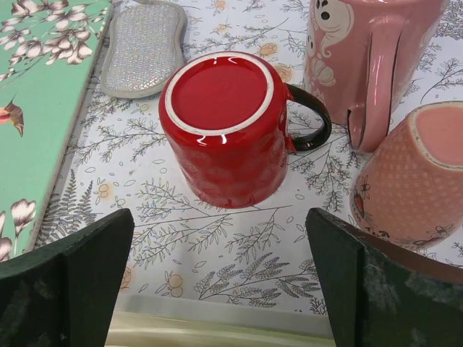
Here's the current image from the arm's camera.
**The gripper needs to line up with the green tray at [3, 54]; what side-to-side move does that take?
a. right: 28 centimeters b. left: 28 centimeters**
b.

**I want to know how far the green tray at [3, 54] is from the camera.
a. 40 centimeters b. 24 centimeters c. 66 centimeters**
a.

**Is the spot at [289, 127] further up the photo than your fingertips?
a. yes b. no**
a.

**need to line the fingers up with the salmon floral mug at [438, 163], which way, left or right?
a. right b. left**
a.

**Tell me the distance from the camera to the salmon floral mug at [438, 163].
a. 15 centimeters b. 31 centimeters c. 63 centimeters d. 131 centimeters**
a.

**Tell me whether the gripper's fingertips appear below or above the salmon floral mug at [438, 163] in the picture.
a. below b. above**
a.

